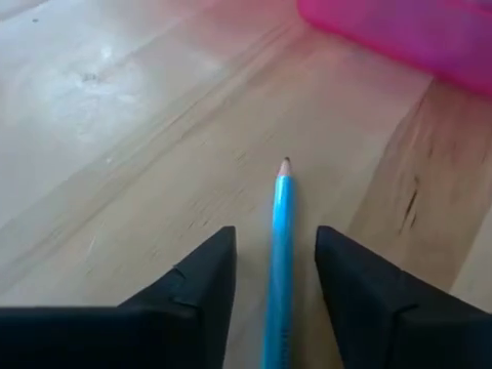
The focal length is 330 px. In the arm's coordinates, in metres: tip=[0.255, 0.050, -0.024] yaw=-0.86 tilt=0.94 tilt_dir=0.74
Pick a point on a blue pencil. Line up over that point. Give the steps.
Blue pencil: pixel (281, 236)
Spot straight below the gripper: (281, 245)
Offset right in the image ≈ 0.000 m
Offset up in the image ≈ 0.000 m
Image right, in the arm's axes = (cos(yaw), sin(yaw)) = (cos(-0.86), sin(-0.86)) = (0.652, -0.758)
Image up, in the arm's axes = (-sin(yaw), cos(yaw)) = (0.758, 0.652)
Move = offset right · image right + offset up · image up = 0.000 · (0.652, -0.758) + 0.000 · (0.758, 0.652) = (0.000, 0.000) m
New position = tip + move = (0.255, 0.050) + (0.000, 0.000) = (0.255, 0.050) m
Distance to move = √(0.000² + 0.000²) = 0.000 m
Lined up before moving (within 0.02 m)? 0.000 < 0.02, so yes
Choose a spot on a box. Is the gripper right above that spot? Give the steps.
Box: pixel (453, 41)
Spot straight below the gripper: (281, 245)
Offset right in the image ≈ 0.078 m
Offset up in the image ≈ 0.086 m
Image right, in the arm's axes = (cos(yaw), sin(yaw)) = (cos(-0.86), sin(-0.86)) = (0.652, -0.758)
Image up, in the arm's axes = (-sin(yaw), cos(yaw)) = (0.758, 0.652)
Move = offset right · image right + offset up · image up = 0.078 · (0.652, -0.758) + 0.086 · (0.758, 0.652) = (0.116, -0.003) m
New position = tip + move = (0.255, 0.050) + (0.116, -0.003) = (0.371, 0.047) m
Distance to move = √(0.116² + (-0.003)²) = 0.116 m
Lined up (within 0.02 m)? 0.116 ≥ 0.02, so no
